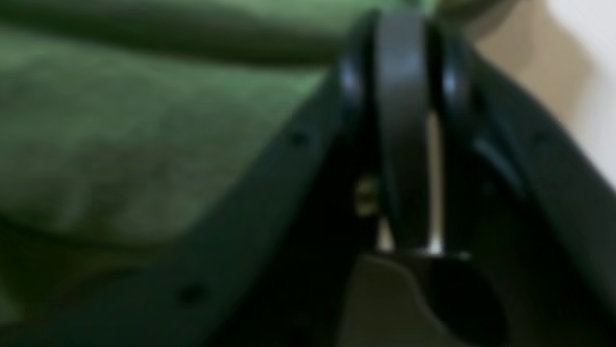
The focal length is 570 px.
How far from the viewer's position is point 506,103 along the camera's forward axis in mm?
85

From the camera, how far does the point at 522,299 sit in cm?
7.9

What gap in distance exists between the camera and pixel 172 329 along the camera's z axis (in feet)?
0.191

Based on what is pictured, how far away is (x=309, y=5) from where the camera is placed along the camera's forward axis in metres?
0.139

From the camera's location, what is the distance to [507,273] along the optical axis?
83 millimetres

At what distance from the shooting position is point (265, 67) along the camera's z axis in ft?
0.487

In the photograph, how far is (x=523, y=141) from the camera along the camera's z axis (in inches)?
3.04

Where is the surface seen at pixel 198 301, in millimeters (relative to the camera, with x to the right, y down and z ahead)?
(-10, 12, 62)

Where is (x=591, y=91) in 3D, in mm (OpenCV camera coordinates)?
(80, -23, 149)

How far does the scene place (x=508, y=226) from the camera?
0.262 ft

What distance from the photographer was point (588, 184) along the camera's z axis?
69 mm
